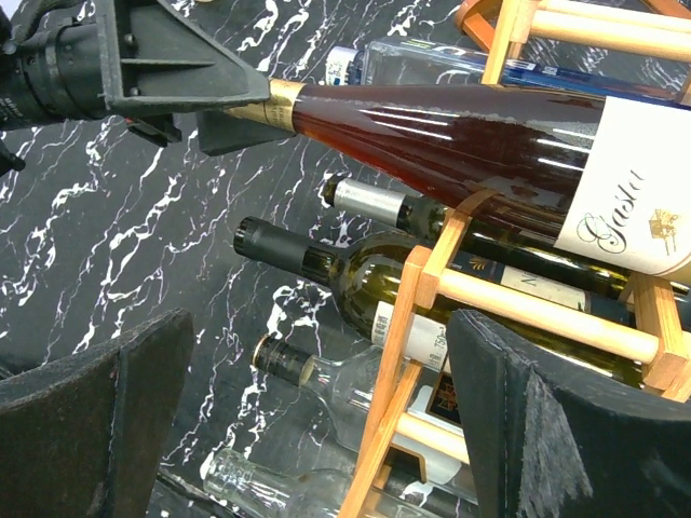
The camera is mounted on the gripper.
In this image, the depth of the point at (157, 340) is roughly 11.9cm.
The point at (287, 249) and the point at (4, 254) are 45.8cm apart.
Taking depth into account, the point at (683, 72) and the point at (157, 340) are 53.8cm apart.
In this image, the depth of the point at (56, 192) is roughly 57.7cm.
